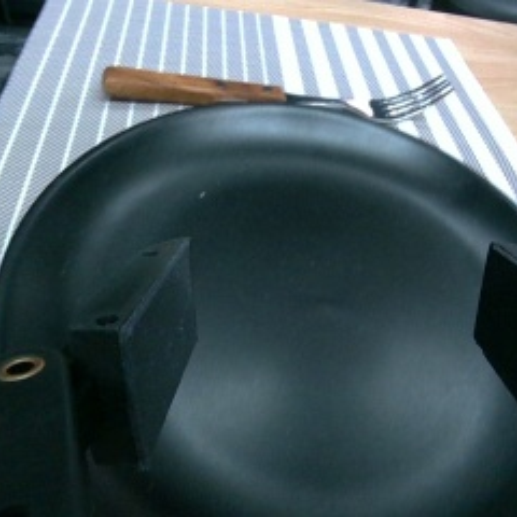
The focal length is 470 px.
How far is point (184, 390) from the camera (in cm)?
15.5
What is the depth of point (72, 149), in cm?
22.4
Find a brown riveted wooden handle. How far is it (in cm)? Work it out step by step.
Location: (132, 82)
Opposite edges: (103, 82), (286, 95)
Apparent span = √((286 - 103)² + (95 - 82)²) = 183 px
True span ≈ 9.9 cm
Distance from the camera = focal length · true span / apparent span = 470 · 9.9 / 183 = 25.4 cm
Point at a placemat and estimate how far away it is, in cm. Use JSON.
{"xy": [330, 59], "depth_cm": 32.8}
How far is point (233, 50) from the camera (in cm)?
31.0
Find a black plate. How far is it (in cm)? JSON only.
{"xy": [347, 414], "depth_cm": 16.1}
